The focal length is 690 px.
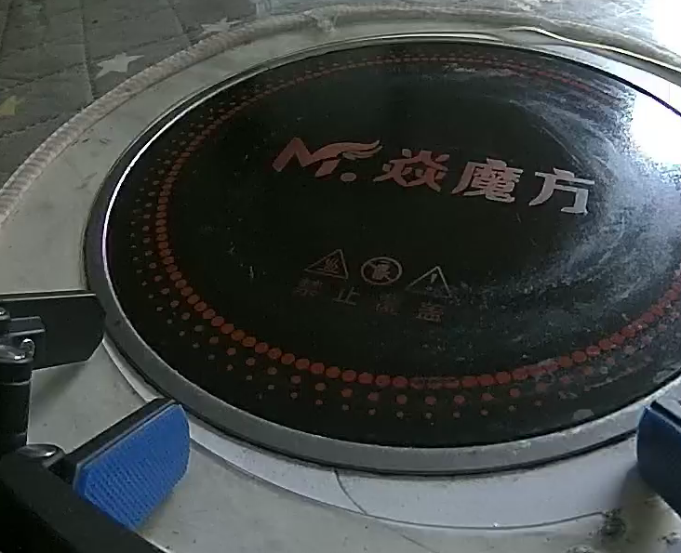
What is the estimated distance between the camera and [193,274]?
20.1 cm

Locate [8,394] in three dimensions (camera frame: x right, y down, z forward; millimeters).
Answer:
(-58, 21, 109)

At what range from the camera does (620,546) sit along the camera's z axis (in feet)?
0.405

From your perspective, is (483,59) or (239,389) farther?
(483,59)

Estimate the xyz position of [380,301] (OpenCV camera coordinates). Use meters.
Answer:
(0.011, 0.007, 0.185)

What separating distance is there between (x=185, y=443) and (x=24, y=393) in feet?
0.125

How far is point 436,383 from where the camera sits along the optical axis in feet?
0.535

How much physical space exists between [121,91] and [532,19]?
0.203 meters

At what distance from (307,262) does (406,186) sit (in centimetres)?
4.7

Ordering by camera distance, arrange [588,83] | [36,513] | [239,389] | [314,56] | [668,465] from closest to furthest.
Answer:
[36,513]
[668,465]
[239,389]
[588,83]
[314,56]

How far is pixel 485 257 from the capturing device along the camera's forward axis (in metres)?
0.195

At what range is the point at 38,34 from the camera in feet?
1.224

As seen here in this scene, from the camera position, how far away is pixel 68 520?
71mm

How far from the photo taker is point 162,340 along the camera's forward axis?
0.182 m

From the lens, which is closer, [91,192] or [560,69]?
[91,192]

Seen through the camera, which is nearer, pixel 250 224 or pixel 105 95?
pixel 250 224

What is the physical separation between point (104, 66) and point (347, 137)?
0.149m

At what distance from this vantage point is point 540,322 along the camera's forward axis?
17.4cm

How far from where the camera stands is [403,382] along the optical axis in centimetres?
16.4

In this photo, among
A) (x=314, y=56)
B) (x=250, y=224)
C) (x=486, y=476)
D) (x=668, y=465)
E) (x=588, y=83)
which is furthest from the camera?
(x=314, y=56)

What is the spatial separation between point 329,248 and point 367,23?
17.4cm

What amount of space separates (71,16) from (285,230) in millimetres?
278

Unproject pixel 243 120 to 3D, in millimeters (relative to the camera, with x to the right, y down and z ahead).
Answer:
(-39, -61, 268)
